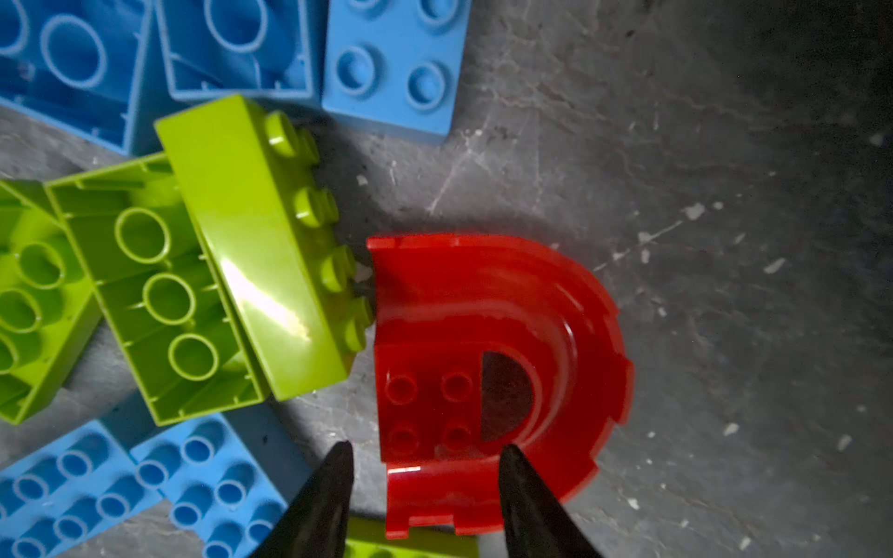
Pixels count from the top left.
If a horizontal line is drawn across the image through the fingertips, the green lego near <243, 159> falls above it.
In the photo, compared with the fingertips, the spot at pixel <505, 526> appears lower.
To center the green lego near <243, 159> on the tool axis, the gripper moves 0.038 m left and 0.079 m up.
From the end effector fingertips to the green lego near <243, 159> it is 0.088 m.
